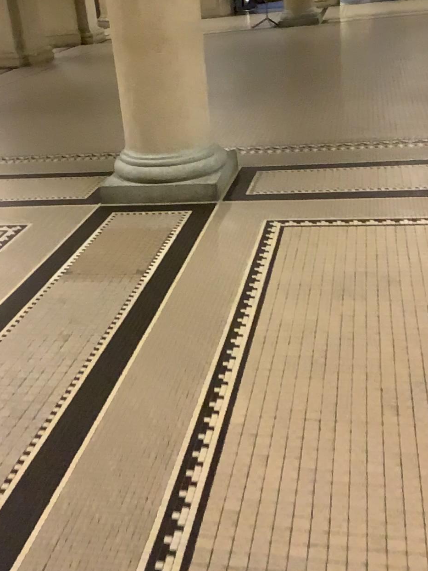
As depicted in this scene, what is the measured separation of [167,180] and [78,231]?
2.34 ft

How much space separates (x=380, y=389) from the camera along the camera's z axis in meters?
2.32

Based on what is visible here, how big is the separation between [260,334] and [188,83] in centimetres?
194

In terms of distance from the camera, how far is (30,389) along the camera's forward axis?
98.5 inches

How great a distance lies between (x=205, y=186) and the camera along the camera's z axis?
425 centimetres

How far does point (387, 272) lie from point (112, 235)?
1429 millimetres

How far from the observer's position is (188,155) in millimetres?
4302

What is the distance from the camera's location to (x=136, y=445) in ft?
7.14

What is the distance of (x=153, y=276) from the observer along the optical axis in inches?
129

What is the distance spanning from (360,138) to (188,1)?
164cm

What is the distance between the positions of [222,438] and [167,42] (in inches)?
98.4

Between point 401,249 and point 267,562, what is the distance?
6.21 ft

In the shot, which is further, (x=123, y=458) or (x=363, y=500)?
(x=123, y=458)

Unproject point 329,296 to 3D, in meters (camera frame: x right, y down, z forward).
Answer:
(0.46, 0.04, 2.92)

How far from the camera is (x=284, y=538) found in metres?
1.80

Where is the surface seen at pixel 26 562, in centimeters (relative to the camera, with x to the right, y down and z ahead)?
(-45, 66, 179)

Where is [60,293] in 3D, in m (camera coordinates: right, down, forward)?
(-0.67, 0.04, 3.18)

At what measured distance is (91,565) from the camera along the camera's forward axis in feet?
5.80

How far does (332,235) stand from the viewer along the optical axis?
351 cm
